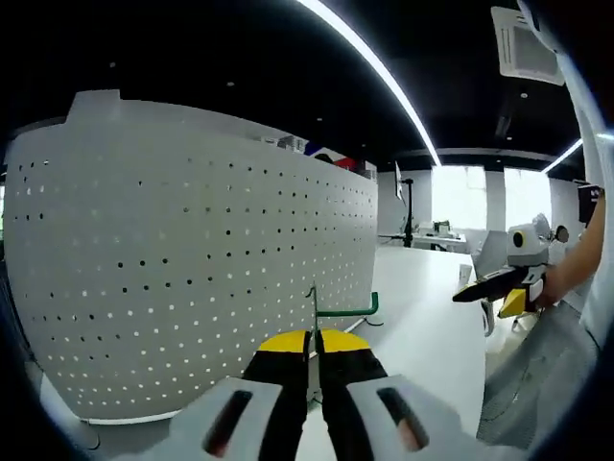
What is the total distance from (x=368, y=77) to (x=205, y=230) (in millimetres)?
2883

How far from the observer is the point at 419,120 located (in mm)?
2439

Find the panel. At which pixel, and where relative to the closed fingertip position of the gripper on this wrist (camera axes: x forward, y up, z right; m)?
(192,260), offset (0.068, 0.022, -0.124)

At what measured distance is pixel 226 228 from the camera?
221 millimetres

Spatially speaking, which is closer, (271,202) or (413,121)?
(271,202)

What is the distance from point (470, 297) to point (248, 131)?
10.702 feet

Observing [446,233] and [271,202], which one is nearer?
[271,202]

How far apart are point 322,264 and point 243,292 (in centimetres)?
16.0

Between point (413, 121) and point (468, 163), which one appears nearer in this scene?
point (413, 121)

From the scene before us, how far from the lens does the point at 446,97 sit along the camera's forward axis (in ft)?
6.660

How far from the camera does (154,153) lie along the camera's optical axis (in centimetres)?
14.7

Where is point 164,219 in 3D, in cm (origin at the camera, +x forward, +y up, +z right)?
(16.6, 1.5, -14.6)

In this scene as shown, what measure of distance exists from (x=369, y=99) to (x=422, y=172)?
10.335 ft

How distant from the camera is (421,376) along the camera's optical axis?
0.871ft

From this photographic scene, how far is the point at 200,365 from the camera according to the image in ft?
0.641

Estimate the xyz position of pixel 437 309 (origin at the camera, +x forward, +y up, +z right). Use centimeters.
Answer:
(53.3, -24.4, 41.8)

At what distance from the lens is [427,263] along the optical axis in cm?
117.7

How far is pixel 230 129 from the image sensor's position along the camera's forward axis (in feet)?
8.278
